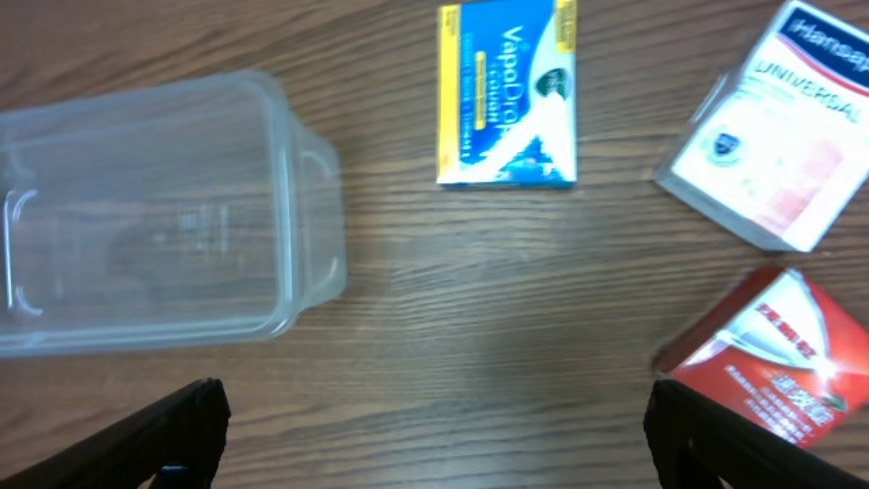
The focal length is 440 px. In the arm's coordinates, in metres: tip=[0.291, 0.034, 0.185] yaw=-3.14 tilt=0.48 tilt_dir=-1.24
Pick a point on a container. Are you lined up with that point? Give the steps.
Container: pixel (173, 215)
Spot straight below the gripper: (481, 303)
Error right in the image ≈ -0.234 m
Error up in the image ≈ 0.059 m
Image right, in the arm's axes = (cos(yaw), sin(yaw)) = (cos(-3.14), sin(-3.14)) = (-1.000, -0.002)
Image up, in the arm's axes = (-sin(yaw), cos(yaw)) = (0.002, -1.000)
Move = error right * image right + error up * image up = -0.234 * (-1.000, -0.002) + 0.059 * (0.002, -1.000) = (0.234, -0.059) m
New position = tip + move = (0.291, 0.034) + (0.234, -0.059) = (0.525, -0.025) m
Length of the move = sqrt(0.234^2 + (-0.059)^2) = 0.241 m
Lined up (within 0.02 m)? 0.241 >= 0.02, so no
